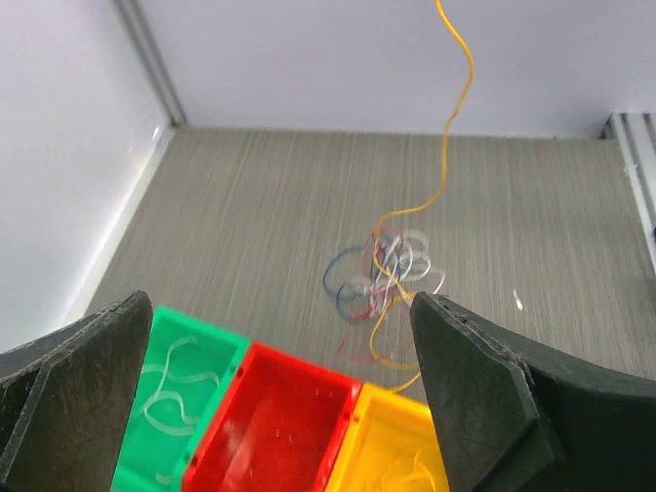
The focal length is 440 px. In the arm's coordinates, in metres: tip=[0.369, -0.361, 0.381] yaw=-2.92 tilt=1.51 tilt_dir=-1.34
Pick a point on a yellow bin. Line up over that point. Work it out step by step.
Yellow bin: at (387, 460)
Spot straight below the gripper: (349, 465)
Error right in the picture ≈ 0.034 m
Error up in the picture ≈ 0.016 m
Picture right, in the arm's axes = (cos(yaw), sin(yaw)) = (cos(-2.92), sin(-2.92)) = (-0.976, -0.220)
Picture up, in the arm's axes = (-sin(yaw), cos(yaw)) = (0.220, -0.976)
Move = error right · picture right + error up · picture up = 0.034 · (-0.976, -0.220) + 0.016 · (0.220, -0.976) = (-0.030, -0.023) m
Goal = tip + move = (0.369, -0.361) + (-0.030, -0.023) = (0.339, -0.384) m
Distance to move = √((-0.030)² + (-0.023)²) = 0.038 m
Lined up to begin with (within 0.02 m)? 0.038 ≥ 0.02, so no
